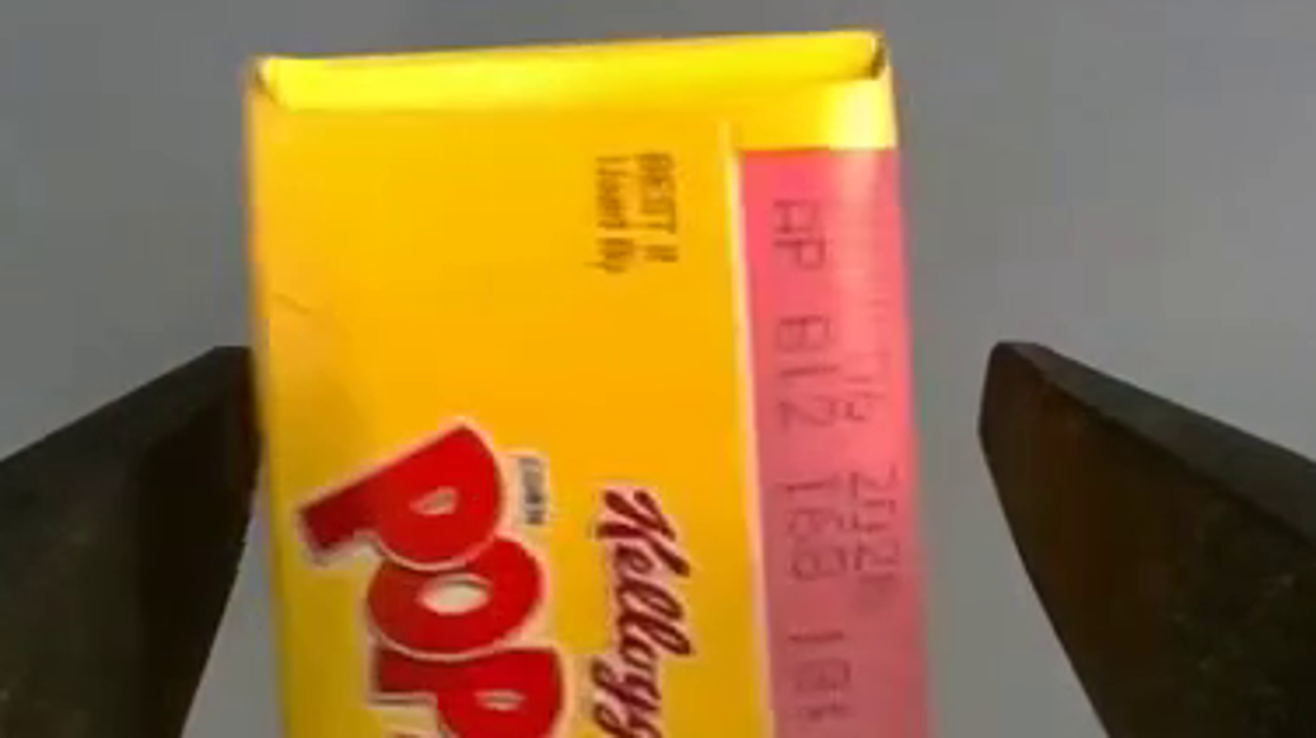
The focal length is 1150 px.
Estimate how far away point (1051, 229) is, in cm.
20.1
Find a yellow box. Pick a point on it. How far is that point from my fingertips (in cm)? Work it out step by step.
Where the fingertips would meet: at (645, 417), depth ≈ 10.9 cm
Yellow box: at (568, 463), depth ≈ 7.3 cm
Ahead = object depth − fingertip depth = 7.3 − 10.9 = -3.6 cm
Right of the fingertips ≈ -0.8 cm
Down from the fingertips ≈ -0.3 cm
Distance = √(ahead² + right² + down²) = √((-3.6)² + (-0.8)² + (-0.3)²) = 3.7 cm
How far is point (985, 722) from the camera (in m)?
0.202
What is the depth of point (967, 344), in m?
0.201
